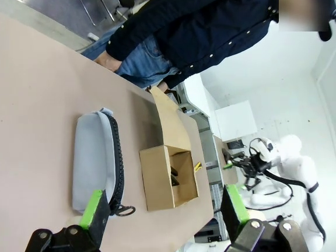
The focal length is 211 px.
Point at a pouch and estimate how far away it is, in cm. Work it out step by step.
Pixel: (96, 166)
Edge pixels: (73, 170), (123, 160)
Apparent size = sqrt((123 - 73)**2 + (170 - 160)**2) = 51 px
Actual size ~ 10.0 cm
Depth = focal length * actual size / apparent size = 211 * 10.0 / 51 = 41.4 cm
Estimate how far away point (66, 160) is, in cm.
39.6
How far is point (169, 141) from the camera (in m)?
0.628
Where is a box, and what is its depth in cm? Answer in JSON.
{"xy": [155, 185], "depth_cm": 58.8}
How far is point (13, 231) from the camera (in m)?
0.253
